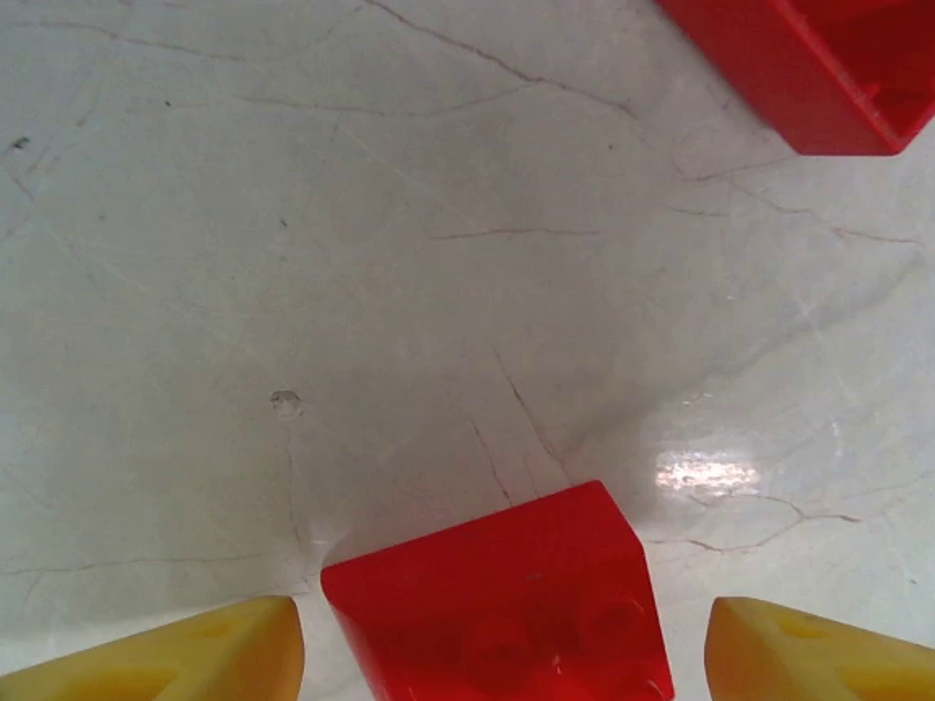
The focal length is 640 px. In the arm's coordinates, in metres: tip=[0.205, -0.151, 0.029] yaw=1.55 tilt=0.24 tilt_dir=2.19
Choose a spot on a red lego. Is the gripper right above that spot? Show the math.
Red lego: pixel (503, 633)
Going straight down, the gripper lands at: (505, 634)
Error right in the image ≈ -0.001 m
Error up in the image ≈ 0.005 m
Image right, in the arm's axes = (cos(yaw), sin(yaw)) = (cos(1.55), sin(1.55)) = (0.021, 1.000)
Image up, in the arm's axes = (-sin(yaw), cos(yaw)) = (-1.000, 0.021)
Move = error right · image right + error up · image up = -0.001 · (0.021, 1.000) + 0.005 · (-1.000, 0.021) = (-0.005, -0.001) m
Goal = tip + move = (0.205, -0.151) + (-0.005, -0.001) = (0.200, -0.152) m
Length of the move = √((-0.005)² + (-0.001)²) = 0.005 m
Lined up (within 0.02 m)? 0.005 < 0.02, so yes
